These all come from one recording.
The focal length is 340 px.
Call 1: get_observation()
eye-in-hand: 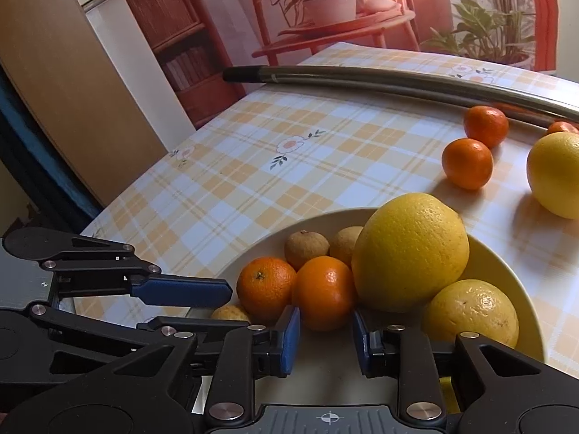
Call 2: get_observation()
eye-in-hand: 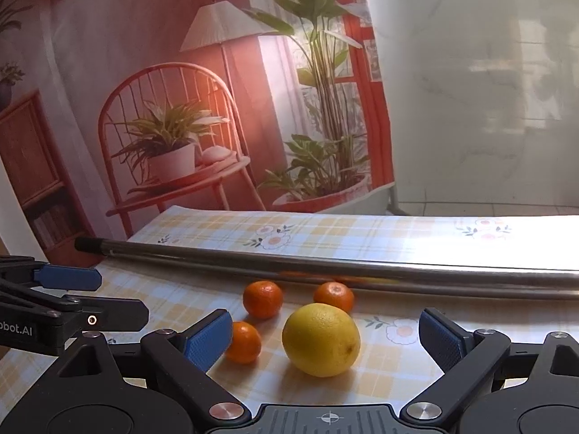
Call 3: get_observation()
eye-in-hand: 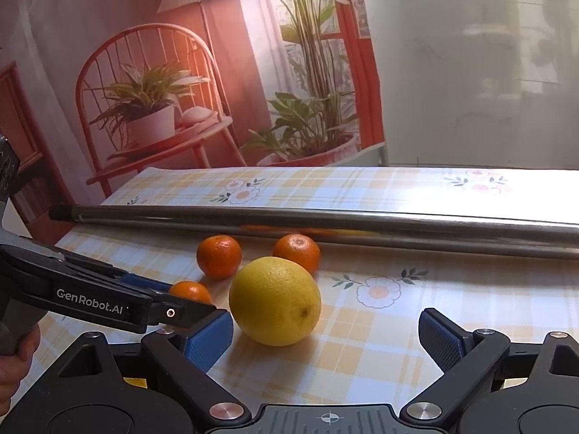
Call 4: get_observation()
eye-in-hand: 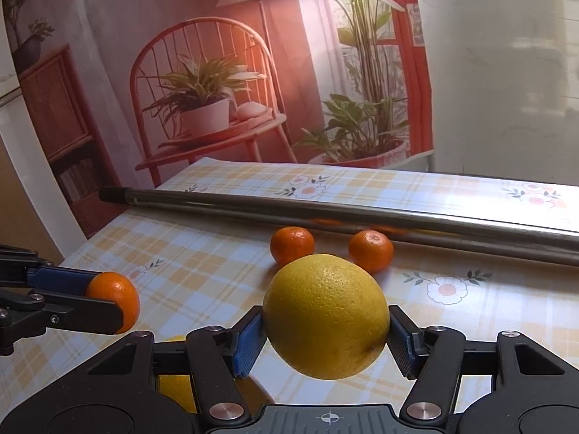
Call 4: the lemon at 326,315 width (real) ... 2.0 inches
